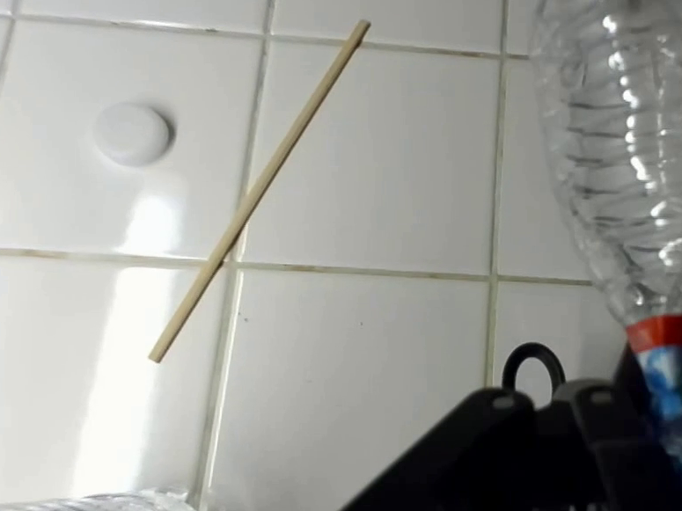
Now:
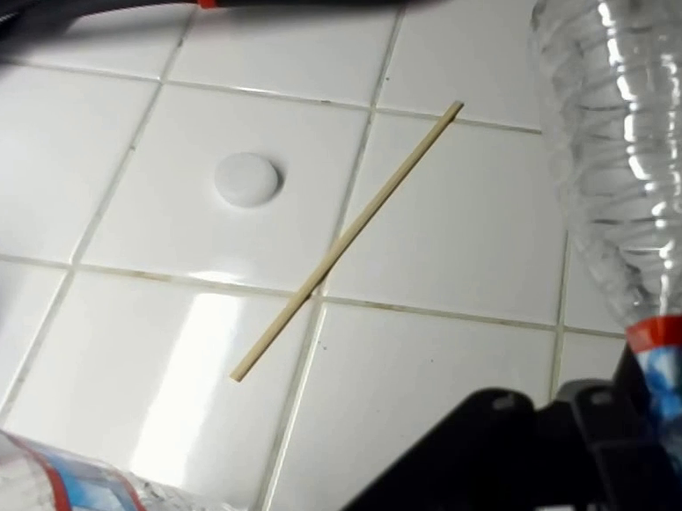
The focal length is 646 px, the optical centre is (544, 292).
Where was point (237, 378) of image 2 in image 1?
[155, 359]
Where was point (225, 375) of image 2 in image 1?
[143, 357]
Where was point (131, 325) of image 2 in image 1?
[30, 311]
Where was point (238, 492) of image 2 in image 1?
[174, 476]
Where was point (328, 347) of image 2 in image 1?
[250, 318]
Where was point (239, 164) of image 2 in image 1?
[121, 116]
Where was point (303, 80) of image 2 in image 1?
[181, 5]
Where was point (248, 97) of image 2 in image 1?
[120, 30]
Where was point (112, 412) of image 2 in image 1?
[26, 406]
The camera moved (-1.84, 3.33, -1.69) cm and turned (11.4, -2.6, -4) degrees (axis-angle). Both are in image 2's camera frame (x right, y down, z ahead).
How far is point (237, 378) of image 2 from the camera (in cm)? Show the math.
Same point in image 1: (155, 359)
Lens distortion: small
With the camera's turn undone = (155, 359) rotated by (-11.4, 2.6, 4) degrees = (172, 463)
Disparity in y = 463 - 378 = 85 px
Pixels from centre = 463 - 292 = 171 px
Depth = (focal length * move down - pixels from centre * move ahead) / disparity = (646 * 3.33 - 171 * (-1.69)) / 85 = (2151.18 - (-288.99)) / 85 = 2440.17 / 85 = 28.7 cm
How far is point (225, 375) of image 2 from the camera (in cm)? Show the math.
Same point in image 1: (143, 357)
Lens distortion: small
With the camera's turn undone = (143, 357) rotated by (-11.4, 2.6, 4) degrees = (161, 460)
Disparity in y = 460 - 375 = 85 px
Pixels from centre = 460 - 292 = 168 px
Depth = (focal length * move down - pixels from centre * move ahead) / disparity = (646 * 3.33 - 168 * (-1.69)) / 85 = (2151.18 - (-283.92)) / 85 = 2435.1 / 85 = 28.6 cm
